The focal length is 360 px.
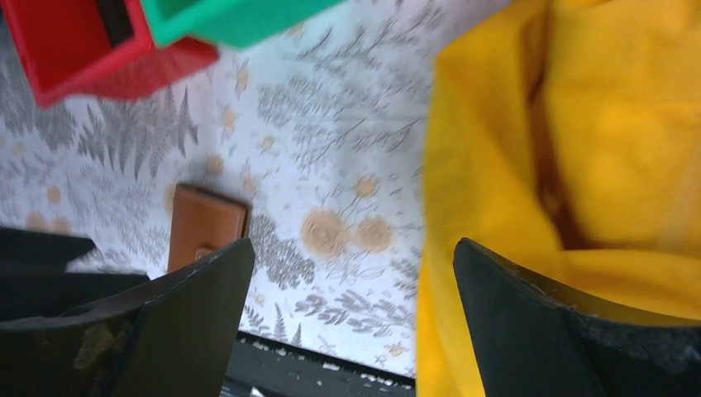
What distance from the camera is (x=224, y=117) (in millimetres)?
302

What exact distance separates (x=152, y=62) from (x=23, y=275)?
16.2 centimetres

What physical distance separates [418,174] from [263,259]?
15.6 centimetres

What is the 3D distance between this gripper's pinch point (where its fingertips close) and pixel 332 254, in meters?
0.147

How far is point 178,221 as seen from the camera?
313 mm

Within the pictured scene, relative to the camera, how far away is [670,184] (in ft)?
0.533

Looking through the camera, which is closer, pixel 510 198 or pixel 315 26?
pixel 510 198

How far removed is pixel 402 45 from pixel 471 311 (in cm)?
19.2

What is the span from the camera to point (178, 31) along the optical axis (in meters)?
0.211

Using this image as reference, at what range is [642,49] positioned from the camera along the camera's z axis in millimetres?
133

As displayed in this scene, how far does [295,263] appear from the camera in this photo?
306 mm

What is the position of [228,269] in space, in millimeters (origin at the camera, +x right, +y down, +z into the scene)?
(-43, 23, 121)

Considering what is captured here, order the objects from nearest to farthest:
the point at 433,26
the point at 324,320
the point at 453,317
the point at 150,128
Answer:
the point at 453,317, the point at 433,26, the point at 324,320, the point at 150,128

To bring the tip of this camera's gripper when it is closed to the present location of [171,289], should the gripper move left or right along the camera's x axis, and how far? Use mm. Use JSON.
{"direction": "left", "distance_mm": 45}

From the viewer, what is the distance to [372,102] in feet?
0.857

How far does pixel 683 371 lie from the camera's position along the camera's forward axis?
49 mm

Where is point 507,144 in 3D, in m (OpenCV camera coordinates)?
(0.078, -0.030, 0.181)

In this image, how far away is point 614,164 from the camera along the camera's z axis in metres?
0.162

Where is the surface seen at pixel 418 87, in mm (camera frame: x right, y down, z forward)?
(45, -80, 249)

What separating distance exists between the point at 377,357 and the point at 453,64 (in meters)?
0.233

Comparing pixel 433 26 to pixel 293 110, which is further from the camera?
pixel 293 110

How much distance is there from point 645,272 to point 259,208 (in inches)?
10.24

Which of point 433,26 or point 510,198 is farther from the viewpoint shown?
point 433,26

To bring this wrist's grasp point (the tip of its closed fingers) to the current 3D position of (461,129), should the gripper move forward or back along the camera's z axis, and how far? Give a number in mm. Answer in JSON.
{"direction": "forward", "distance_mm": 25}

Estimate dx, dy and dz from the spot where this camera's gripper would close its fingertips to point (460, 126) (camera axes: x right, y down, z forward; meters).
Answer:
(0.053, -0.056, 0.026)

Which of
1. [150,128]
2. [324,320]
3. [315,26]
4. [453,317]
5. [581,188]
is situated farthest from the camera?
[150,128]

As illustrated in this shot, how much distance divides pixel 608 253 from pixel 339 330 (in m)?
0.210
